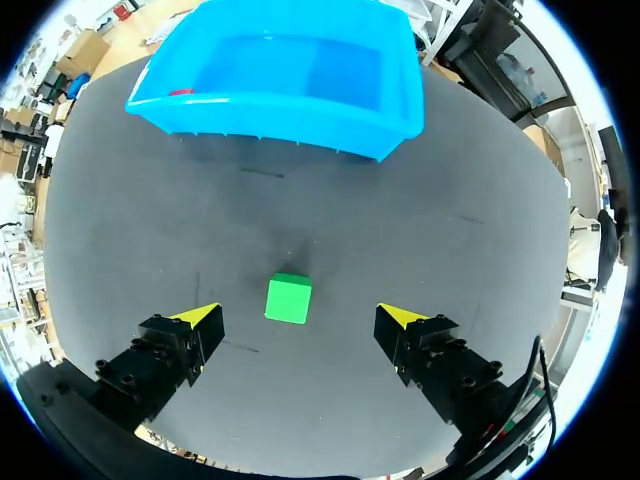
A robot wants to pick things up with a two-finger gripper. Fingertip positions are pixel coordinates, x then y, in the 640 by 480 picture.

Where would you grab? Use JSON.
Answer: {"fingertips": [[258, 287], [322, 298]]}

